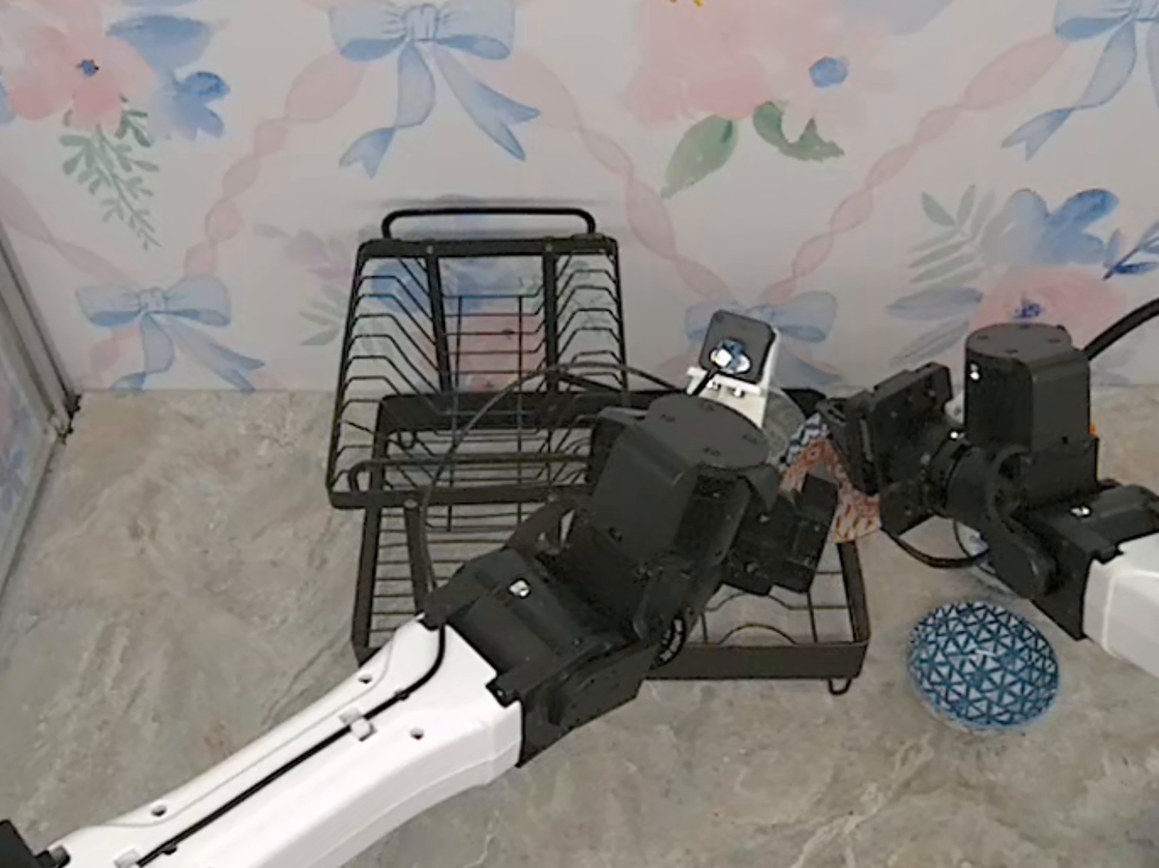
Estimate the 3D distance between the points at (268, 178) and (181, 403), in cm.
26.3
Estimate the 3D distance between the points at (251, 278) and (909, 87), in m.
0.592
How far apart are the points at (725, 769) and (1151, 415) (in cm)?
57.5
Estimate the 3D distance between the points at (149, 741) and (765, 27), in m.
0.735
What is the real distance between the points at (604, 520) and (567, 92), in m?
0.578
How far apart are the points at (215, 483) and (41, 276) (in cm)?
24.2
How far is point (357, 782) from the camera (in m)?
0.481
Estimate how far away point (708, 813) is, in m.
0.961
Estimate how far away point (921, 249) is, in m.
1.139
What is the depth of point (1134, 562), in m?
0.624
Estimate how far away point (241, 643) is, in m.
1.060
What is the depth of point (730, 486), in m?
0.542
